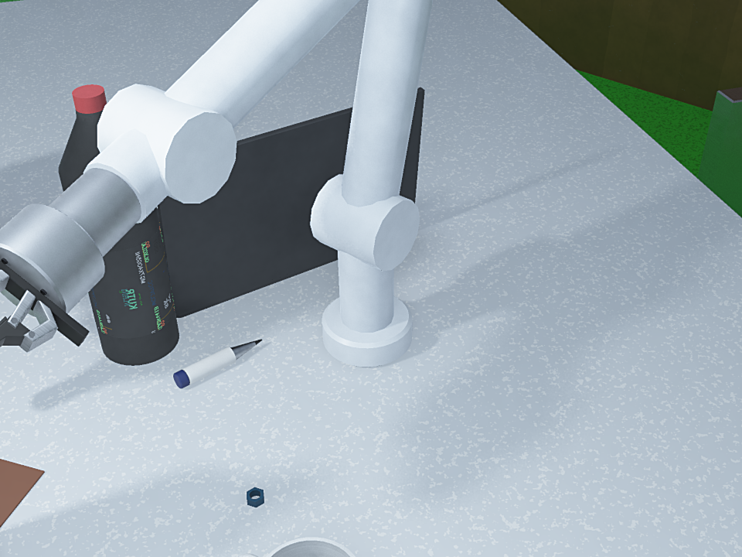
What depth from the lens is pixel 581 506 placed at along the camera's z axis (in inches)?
34.26

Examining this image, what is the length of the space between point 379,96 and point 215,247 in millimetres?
293

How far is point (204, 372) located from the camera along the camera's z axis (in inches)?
39.65

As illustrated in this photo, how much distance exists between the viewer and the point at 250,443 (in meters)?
0.94

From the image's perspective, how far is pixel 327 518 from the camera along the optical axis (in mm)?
863

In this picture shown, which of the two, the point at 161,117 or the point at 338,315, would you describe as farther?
the point at 338,315

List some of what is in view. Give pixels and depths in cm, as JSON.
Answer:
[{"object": "marker", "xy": [211, 364], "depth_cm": 101.1}]

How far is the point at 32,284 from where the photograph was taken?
25.76 inches

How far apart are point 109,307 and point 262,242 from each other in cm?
20.0

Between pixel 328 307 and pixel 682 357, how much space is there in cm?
40.0

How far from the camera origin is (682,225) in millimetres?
1245

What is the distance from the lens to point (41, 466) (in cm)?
91.9

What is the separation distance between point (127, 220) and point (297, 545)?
28.4cm

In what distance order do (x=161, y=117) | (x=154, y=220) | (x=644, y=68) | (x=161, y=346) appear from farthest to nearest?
(x=644, y=68)
(x=161, y=346)
(x=154, y=220)
(x=161, y=117)

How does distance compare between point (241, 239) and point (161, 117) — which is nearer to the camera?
point (161, 117)

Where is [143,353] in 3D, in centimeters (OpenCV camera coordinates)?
(-25.2, 8.2, 102.7)

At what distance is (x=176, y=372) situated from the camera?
999 millimetres

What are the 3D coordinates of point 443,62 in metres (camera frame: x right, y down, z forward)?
(0.131, -0.390, 1.677)
